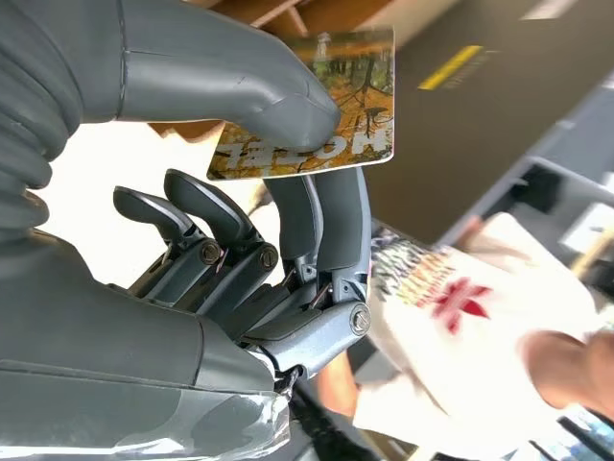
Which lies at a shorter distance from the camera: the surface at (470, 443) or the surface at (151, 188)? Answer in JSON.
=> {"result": "surface at (151, 188)"}
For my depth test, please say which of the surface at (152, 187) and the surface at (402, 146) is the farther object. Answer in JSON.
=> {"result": "surface at (152, 187)"}
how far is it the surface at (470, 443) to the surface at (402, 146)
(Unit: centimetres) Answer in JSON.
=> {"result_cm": 67.9}
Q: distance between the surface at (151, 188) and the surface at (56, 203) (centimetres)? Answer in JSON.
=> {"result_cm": 7.6}
